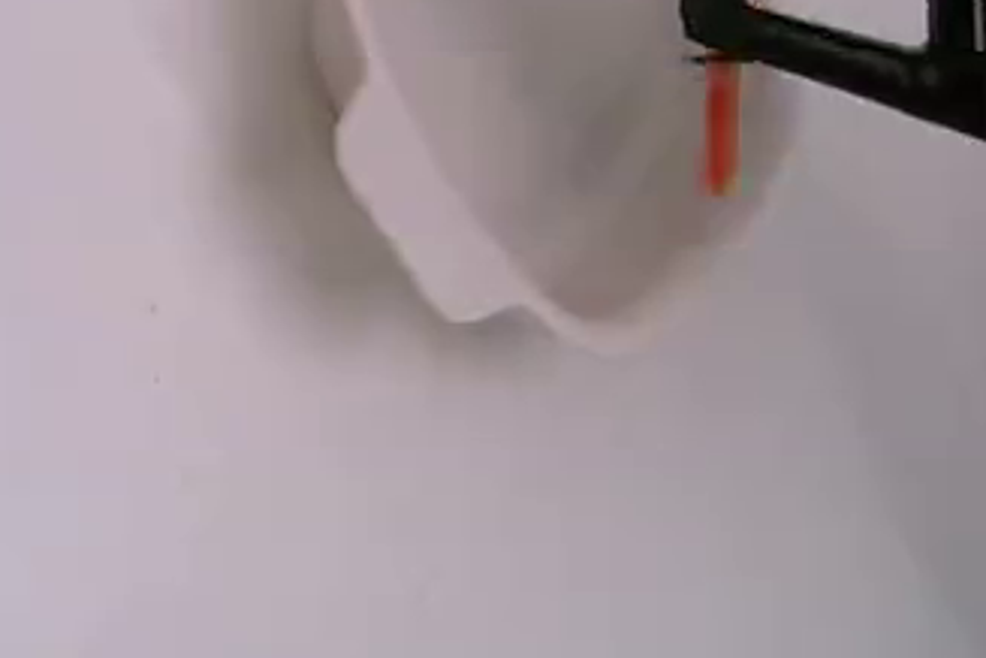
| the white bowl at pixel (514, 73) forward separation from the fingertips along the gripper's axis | 269 mm |
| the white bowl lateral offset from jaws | right 22 mm |
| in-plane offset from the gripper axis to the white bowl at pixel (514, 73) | right 22 mm / down 64 mm |
